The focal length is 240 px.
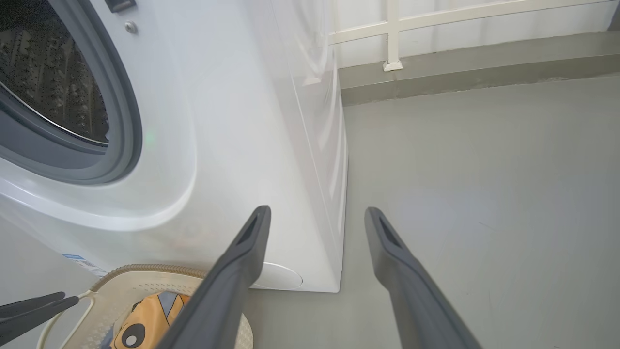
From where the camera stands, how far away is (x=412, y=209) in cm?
49.1

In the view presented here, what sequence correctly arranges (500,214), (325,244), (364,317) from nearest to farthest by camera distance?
(325,244), (364,317), (500,214)

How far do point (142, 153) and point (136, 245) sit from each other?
19.3 cm

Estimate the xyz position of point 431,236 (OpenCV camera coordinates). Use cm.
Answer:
(22.7, 11.9, 43.7)

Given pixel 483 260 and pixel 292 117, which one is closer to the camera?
pixel 292 117

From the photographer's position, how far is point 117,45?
0.17 meters

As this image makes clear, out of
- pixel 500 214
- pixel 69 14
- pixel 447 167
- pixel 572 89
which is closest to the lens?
pixel 69 14

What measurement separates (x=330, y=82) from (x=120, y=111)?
30.0cm

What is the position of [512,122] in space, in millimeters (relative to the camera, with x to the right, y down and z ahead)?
(531, -130, 604)

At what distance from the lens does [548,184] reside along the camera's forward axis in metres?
0.45

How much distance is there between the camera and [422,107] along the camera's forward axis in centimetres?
75.3

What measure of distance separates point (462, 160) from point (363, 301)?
399mm

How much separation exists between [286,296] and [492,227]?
0.39 metres

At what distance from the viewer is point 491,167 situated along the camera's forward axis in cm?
51.6

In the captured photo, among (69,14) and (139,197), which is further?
(139,197)

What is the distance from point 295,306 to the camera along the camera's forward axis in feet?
1.32

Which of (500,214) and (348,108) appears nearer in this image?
(500,214)

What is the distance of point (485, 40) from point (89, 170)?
112.4 centimetres

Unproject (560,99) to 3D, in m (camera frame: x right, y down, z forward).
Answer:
(0.702, -0.206, 0.627)

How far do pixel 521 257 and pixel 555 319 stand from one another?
0.313ft

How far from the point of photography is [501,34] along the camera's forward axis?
0.78m

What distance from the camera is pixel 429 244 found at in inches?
16.79

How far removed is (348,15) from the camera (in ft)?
2.42
